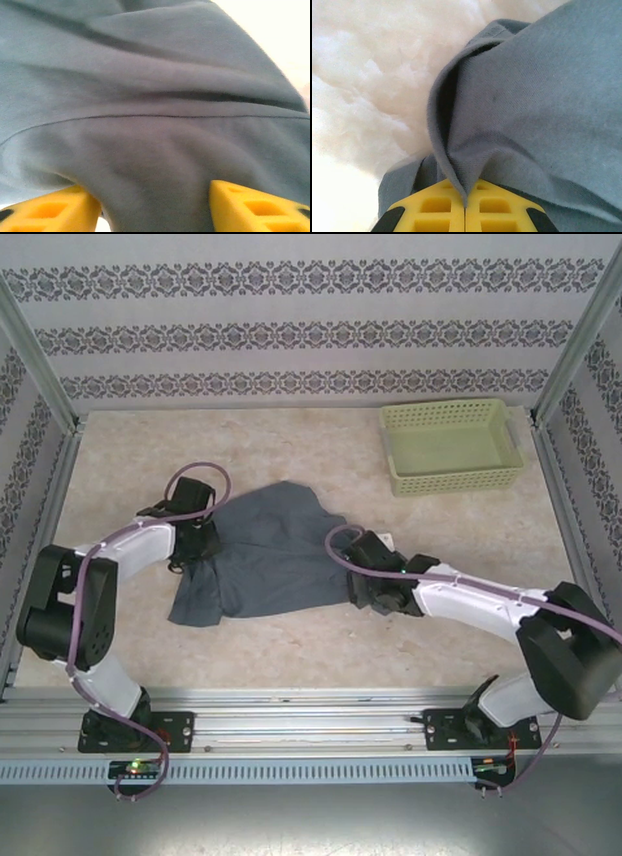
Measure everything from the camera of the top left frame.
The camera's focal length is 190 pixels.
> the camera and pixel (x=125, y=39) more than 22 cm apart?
no
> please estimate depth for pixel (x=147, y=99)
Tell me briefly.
About 10.2 cm from the camera.
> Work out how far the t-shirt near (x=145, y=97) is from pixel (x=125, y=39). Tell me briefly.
Around 3.6 cm.
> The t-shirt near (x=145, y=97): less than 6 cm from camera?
no
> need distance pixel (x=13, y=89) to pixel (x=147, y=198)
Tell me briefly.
The distance is about 8.3 cm.
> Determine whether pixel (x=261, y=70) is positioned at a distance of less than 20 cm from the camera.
yes
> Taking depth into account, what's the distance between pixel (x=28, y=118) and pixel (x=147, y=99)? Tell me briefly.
About 5.8 cm.
